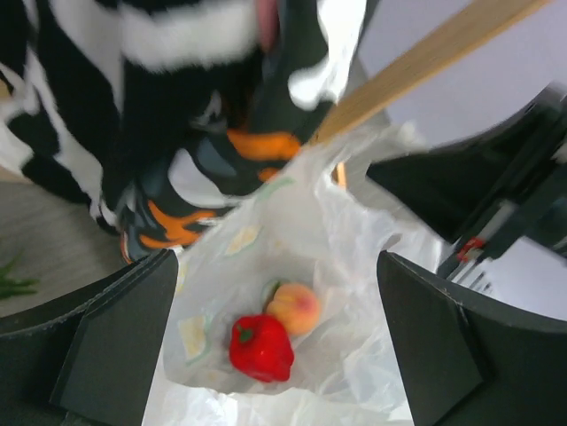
lens-to-pixel (358,236) distance:
35.0 cm.
the bag located at (354,232) depth value:
35.2 cm.
the peach located at (295,308) observed depth:
47.8 cm.
further back: pixel (80,203) or pixel (244,410):
Pixel (80,203).
3D distance between the shiny red fruit located at (261,348) and the peach located at (295,308):
7.5 cm.
